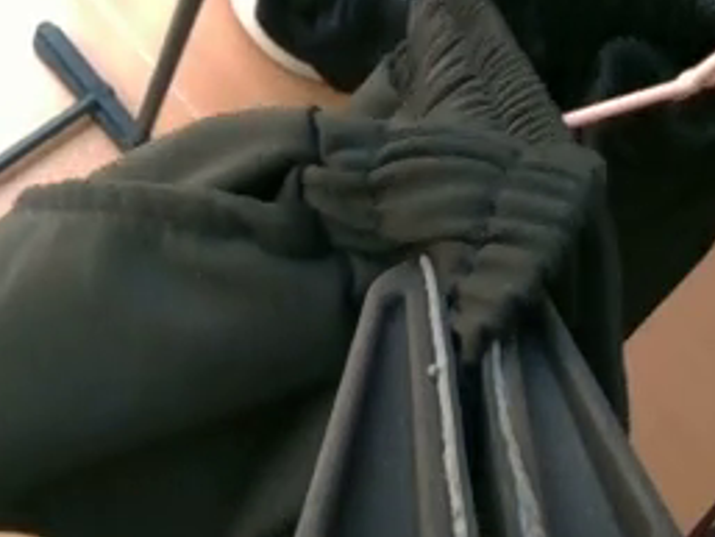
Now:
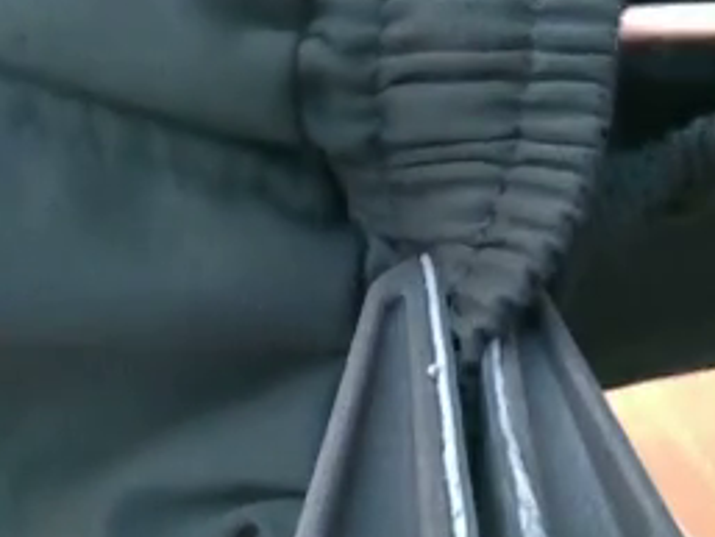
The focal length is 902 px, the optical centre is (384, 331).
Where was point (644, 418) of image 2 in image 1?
hidden
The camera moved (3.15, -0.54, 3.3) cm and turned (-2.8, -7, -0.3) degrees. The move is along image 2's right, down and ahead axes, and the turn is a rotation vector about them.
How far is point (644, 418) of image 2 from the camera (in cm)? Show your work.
Same point in image 1: hidden, so can't triangulate
Depth ~ 134.7 cm
